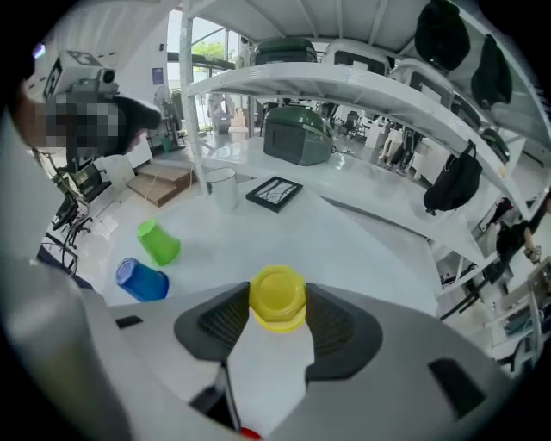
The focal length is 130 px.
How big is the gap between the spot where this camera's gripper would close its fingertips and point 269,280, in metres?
0.005

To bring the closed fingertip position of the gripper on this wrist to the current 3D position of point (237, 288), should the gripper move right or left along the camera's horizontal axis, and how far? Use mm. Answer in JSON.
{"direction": "left", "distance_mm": 28}

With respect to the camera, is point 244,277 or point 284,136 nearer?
point 244,277

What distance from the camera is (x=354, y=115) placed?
344.4cm

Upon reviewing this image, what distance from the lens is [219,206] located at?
305 millimetres

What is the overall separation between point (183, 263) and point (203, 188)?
0.679 m

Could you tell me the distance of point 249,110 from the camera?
0.855 metres

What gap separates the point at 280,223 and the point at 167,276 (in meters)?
0.262

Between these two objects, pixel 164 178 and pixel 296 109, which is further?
pixel 164 178

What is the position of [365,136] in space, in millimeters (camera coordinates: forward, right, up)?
(3629, 3054, 2981)

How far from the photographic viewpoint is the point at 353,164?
2.258 feet

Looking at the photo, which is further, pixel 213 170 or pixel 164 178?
pixel 164 178

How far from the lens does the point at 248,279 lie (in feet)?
0.681

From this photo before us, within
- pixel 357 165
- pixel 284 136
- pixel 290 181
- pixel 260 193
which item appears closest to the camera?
pixel 260 193

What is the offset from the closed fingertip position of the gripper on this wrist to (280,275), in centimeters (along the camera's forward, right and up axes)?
(0.6, 0.8, 0.3)

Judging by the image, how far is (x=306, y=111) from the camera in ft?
1.448

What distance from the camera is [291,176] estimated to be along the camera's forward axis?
49.5 centimetres

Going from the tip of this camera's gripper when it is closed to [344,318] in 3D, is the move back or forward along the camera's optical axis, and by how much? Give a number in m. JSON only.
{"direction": "back", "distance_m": 0.047}

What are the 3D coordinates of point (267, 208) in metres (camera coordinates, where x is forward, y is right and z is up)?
(0.341, -0.031, 0.031)

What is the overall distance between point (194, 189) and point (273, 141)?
1513 mm

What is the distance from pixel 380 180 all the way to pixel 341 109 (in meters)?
4.970

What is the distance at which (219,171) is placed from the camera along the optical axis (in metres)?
0.304

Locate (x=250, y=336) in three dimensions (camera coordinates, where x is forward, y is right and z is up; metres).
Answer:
(0.145, -0.041, -0.163)

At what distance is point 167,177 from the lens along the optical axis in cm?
145.2

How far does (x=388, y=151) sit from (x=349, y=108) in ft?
8.001

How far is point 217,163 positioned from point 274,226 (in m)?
0.529

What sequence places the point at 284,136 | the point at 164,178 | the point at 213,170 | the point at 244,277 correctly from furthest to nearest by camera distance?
the point at 164,178 > the point at 284,136 > the point at 213,170 > the point at 244,277
